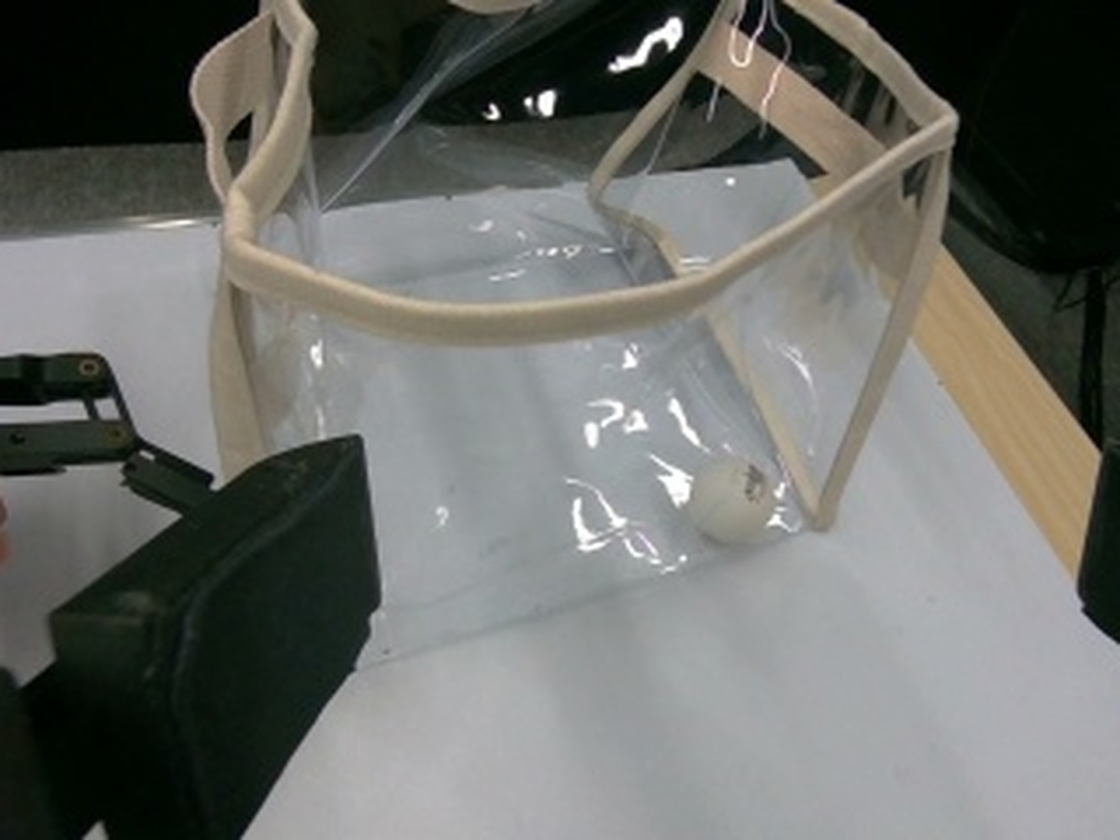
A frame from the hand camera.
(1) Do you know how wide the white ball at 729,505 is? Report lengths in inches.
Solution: 1.5
